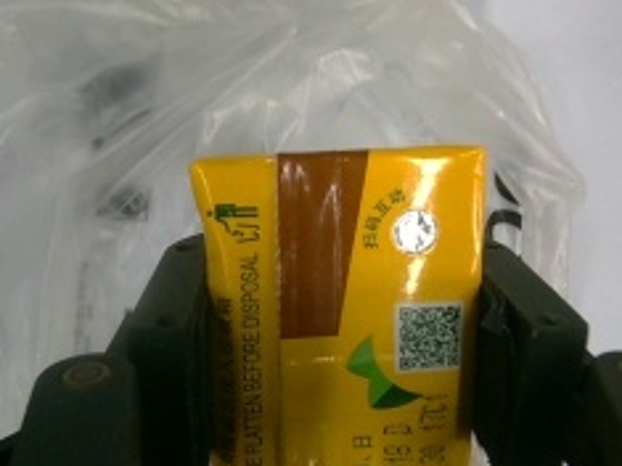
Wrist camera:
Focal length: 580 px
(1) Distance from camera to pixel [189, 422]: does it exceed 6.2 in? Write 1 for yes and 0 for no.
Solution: 0
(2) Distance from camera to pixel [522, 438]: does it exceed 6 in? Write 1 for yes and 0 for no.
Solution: 0
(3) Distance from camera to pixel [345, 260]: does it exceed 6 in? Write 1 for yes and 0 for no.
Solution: 0
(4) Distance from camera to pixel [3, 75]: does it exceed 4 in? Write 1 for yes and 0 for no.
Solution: 1
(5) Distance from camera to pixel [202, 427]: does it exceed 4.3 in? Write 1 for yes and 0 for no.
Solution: 0
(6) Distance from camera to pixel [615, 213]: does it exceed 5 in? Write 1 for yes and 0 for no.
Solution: 1
